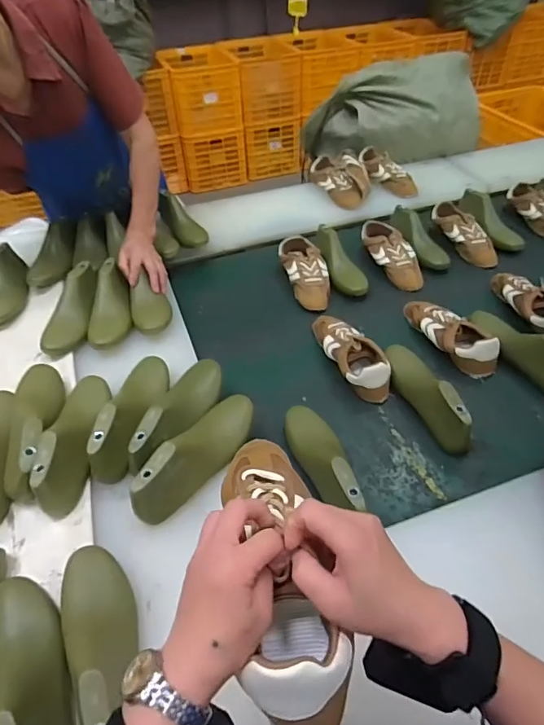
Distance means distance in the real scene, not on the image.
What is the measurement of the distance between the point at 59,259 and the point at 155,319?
36.3 centimetres

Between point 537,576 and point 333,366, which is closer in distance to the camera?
point 537,576

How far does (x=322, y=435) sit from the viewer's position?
30.29 inches

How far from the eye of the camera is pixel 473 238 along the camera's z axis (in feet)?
3.95

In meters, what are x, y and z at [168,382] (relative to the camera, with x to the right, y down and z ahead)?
(-0.189, 0.036, 0.837)

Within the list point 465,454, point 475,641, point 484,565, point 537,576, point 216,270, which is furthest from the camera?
point 216,270

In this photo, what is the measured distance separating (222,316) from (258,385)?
9.14 inches

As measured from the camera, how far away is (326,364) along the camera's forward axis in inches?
36.96

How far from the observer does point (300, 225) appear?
1.25 metres

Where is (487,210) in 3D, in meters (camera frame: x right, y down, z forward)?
(0.598, -0.422, 1.276)

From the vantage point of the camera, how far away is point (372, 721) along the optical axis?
1.666 feet

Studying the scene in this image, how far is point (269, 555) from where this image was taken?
0.32m

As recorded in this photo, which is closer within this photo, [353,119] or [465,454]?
[465,454]

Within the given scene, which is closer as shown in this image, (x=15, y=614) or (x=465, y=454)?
(x=15, y=614)

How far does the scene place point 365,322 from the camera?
3.541 ft

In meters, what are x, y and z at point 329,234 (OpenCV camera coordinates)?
(0.145, -0.324, 1.160)

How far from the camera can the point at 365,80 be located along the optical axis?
1.45 m

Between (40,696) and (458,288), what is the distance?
1.24 meters

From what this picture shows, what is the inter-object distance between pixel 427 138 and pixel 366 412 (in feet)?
3.65

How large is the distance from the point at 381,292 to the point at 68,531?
0.82 metres

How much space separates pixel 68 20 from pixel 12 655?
103.2cm

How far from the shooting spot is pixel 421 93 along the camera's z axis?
1.54 metres

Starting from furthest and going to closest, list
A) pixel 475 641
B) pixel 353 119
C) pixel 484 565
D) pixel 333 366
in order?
pixel 353 119
pixel 333 366
pixel 484 565
pixel 475 641
